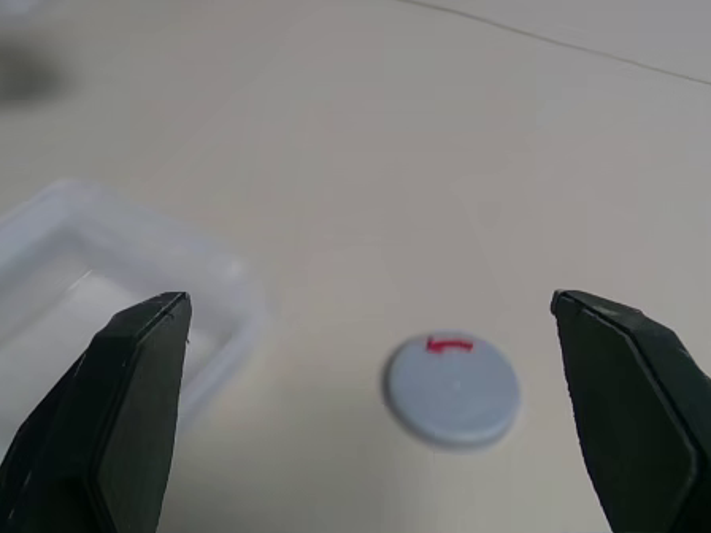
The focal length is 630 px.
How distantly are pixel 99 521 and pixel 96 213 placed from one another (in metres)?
0.227

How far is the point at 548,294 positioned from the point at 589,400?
0.178 m

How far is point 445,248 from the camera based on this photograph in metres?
0.303

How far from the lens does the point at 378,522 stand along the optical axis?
207 millimetres

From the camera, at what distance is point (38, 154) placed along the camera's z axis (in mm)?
344

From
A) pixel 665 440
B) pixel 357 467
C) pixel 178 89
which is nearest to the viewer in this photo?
pixel 665 440

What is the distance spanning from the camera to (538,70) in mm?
428

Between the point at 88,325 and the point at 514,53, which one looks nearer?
the point at 88,325

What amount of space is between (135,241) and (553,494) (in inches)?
7.75

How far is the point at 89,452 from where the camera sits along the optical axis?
78 mm

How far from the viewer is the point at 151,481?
9.7cm

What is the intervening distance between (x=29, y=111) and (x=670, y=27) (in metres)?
0.449

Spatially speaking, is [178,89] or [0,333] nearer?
[0,333]

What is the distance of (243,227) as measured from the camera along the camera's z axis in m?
0.307

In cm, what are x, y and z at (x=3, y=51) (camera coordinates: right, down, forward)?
(-24.3, -14.9, 42.8)

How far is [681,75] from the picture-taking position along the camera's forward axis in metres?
0.430

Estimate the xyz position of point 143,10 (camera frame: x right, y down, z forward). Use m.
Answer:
(-0.163, -0.196, 0.480)

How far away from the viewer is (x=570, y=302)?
4.83 inches

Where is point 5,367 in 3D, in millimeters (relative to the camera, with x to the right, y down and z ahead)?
(-138, 40, 243)

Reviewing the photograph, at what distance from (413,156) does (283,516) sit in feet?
0.698

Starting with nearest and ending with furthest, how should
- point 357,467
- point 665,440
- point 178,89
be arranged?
point 665,440
point 357,467
point 178,89

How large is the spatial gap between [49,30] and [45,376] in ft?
1.041

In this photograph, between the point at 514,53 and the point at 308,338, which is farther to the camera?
the point at 514,53
